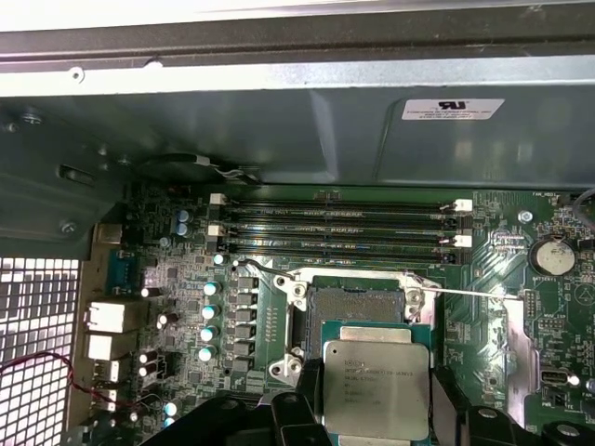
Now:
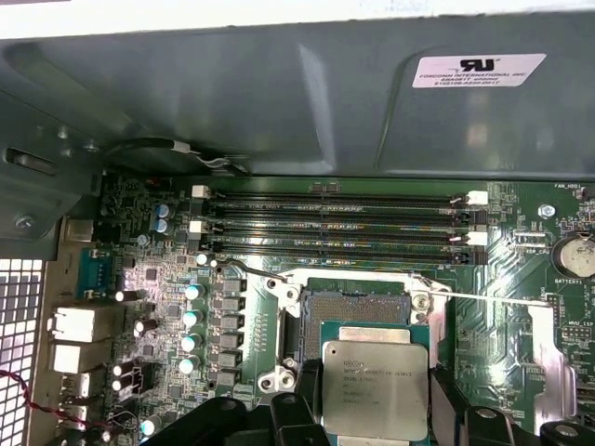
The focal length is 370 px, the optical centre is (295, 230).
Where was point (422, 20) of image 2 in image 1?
[403, 87]
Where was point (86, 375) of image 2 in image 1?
[116, 363]
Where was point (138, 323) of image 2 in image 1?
[162, 317]
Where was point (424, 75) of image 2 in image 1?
[410, 111]
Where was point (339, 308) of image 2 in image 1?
[341, 303]
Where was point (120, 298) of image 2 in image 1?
[145, 294]
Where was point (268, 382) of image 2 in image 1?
[278, 369]
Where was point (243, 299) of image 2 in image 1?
[255, 295]
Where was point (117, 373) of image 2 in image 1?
[143, 360]
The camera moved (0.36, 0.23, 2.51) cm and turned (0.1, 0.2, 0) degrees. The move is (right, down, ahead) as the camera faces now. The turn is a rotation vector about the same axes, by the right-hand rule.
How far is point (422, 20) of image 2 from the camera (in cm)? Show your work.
In image 1: (403, 87)
Lens distortion: small
With the camera's turn undone = (403, 87) rotated by (-0.1, -0.2, 0) degrees = (402, 88)
Shift in y = 88 - 20 = 68 px
Pixels from centre = 88 - 230 = -142 px
Depth = (focal length · move down - pixels from centre · move ahead) / shift = (370 · 0.23 - (-142) · 2.51) / 68 = (85.1 - (-356.42)) / 68 = 441.52 / 68 = 6.5 cm
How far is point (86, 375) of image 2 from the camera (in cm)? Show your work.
In image 1: (116, 363)
Lens distortion: small
With the camera's turn undone = (116, 363) rotated by (-0.1, -0.2, 0) degrees = (114, 364)
Shift in x = 114 - 86 = 28 px
Pixels from centre = 114 - 295 = -181 px
Depth = (focal length · move right - pixels from centre · move ahead) / shift = (370 · 0.36 - (-181) · 2.51) / 28 = (133.2 - (-454.31)) / 28 = 587.51 / 28 = 21.0 cm
